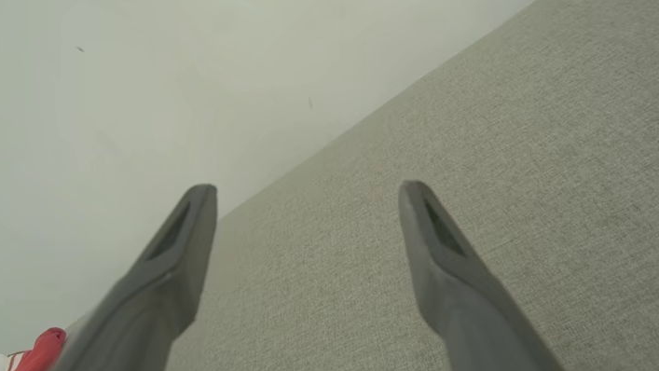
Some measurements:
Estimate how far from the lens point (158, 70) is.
59.8 cm or so.

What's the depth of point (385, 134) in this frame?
Close to 39.8 cm.

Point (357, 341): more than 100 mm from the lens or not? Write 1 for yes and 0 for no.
1

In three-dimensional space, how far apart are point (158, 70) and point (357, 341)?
Estimated: 48.7 cm.

